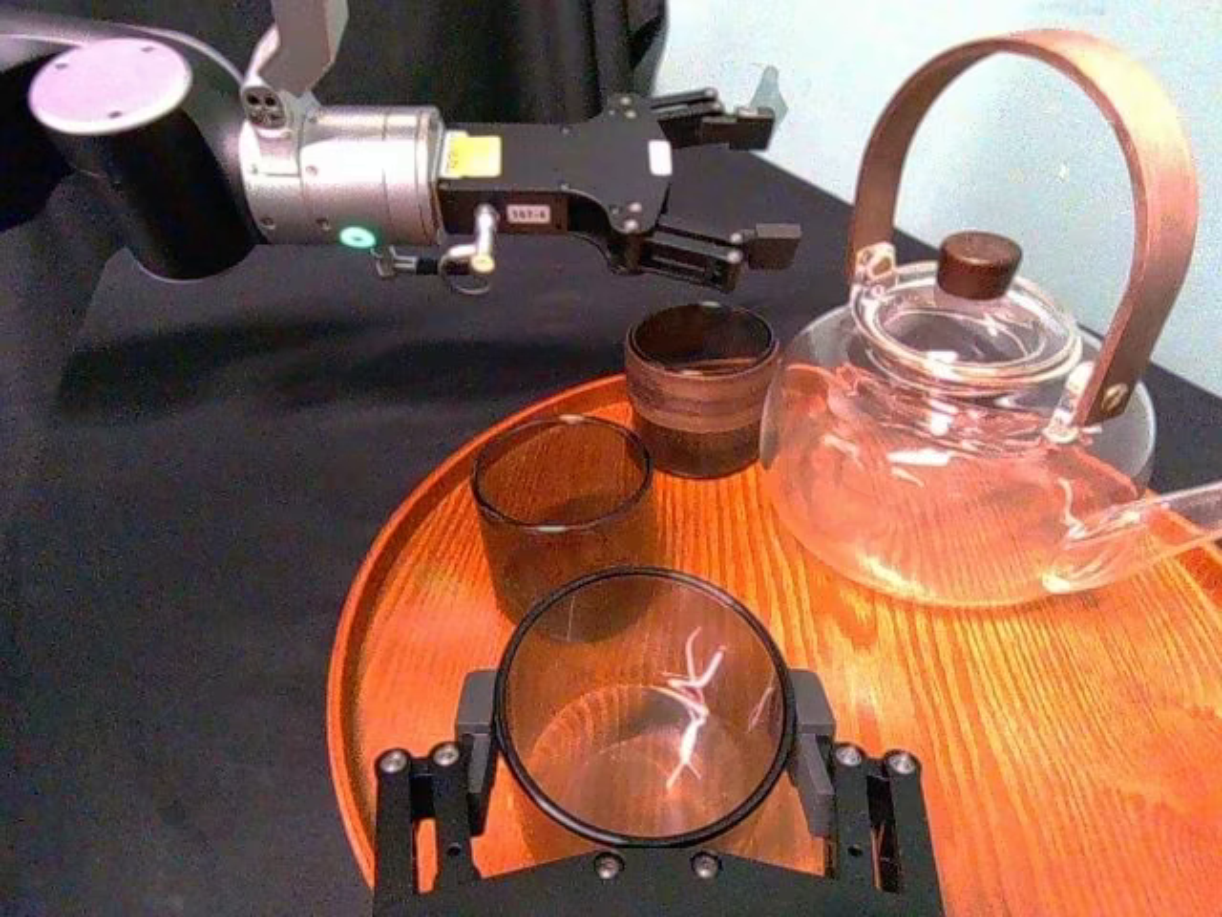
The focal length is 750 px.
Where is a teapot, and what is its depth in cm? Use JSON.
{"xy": [951, 428], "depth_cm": 25.7}
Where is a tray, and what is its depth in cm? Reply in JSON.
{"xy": [1058, 717], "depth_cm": 25.1}
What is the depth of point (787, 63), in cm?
70.2
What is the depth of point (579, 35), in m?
0.901
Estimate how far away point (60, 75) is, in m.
0.296
